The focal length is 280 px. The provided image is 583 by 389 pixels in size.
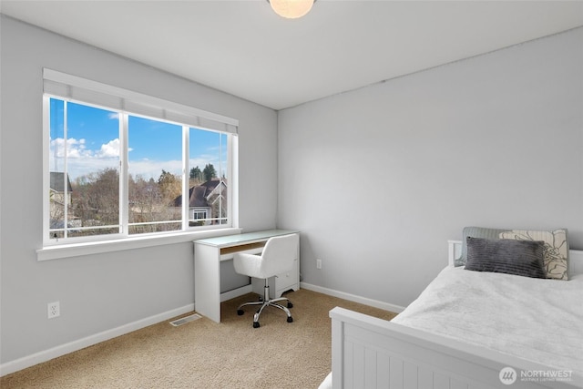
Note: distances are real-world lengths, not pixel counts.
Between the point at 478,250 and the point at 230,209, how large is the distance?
262cm

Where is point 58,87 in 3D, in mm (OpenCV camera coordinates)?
(-1771, -818, 2154)

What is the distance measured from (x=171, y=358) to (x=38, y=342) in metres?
0.94

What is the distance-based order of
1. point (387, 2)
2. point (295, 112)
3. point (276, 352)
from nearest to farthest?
point (387, 2), point (276, 352), point (295, 112)

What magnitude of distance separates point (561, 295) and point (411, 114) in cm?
191

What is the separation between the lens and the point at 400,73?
9.39 ft

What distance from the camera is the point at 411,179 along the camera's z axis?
288cm

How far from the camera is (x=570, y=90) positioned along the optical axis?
2143 mm

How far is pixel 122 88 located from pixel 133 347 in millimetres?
2182

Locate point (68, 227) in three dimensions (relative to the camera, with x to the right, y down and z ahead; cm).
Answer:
(-180, 27, 229)

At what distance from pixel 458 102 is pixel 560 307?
6.04ft

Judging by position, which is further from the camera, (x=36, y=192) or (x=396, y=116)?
(x=396, y=116)

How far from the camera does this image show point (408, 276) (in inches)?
114

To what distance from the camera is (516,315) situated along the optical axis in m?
1.36

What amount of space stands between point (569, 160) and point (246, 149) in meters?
3.09

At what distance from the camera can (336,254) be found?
3.44 m

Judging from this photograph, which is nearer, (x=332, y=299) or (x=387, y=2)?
(x=387, y=2)

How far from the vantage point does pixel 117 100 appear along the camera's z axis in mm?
2469

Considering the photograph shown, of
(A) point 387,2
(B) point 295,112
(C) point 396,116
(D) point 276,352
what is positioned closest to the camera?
(A) point 387,2

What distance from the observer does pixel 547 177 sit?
2.22 metres

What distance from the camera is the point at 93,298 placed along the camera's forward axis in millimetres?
2309

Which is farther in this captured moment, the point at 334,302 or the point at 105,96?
the point at 334,302

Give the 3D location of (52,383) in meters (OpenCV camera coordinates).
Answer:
(-1.55, 1.23, 1.83)
